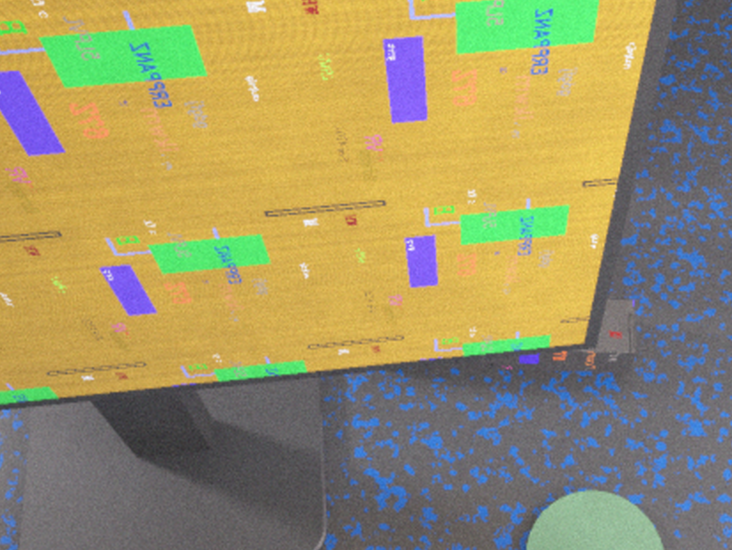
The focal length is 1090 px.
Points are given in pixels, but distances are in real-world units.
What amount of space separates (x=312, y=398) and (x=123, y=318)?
0.26 metres

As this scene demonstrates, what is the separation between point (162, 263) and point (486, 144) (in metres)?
0.18

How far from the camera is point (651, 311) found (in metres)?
0.86

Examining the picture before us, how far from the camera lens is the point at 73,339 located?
24.83 inches

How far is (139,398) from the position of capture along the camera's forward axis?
0.74 metres

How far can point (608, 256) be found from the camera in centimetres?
58.6

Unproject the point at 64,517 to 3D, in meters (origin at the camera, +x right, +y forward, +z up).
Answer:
(-0.215, 0.818, -0.174)

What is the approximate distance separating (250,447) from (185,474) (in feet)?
0.17

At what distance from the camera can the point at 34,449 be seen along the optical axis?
2.770ft

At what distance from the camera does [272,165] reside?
491mm

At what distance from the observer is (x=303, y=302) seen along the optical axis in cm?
60.9

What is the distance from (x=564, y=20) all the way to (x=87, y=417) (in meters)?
0.56

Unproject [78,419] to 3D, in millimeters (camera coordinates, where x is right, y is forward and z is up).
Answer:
(-215, 853, -109)

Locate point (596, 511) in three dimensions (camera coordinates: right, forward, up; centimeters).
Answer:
(16.8, 78.7, -17.3)

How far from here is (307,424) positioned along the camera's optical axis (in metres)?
0.83

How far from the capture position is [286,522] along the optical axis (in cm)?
80.0
